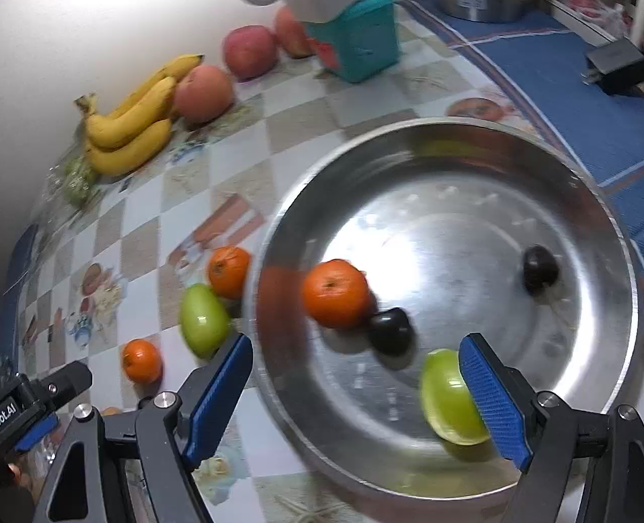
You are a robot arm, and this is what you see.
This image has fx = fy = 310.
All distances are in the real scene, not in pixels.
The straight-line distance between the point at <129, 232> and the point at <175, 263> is 10.0 centimetres.
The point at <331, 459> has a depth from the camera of 13.0 centimetres.
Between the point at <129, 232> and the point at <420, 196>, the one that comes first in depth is the point at <420, 196>.
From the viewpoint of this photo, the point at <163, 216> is 28.4 centimetres away.
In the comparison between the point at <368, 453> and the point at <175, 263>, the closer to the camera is the point at <368, 453>.
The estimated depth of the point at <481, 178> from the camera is 18.7 centimetres.
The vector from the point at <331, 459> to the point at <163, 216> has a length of 26.7 centimetres.
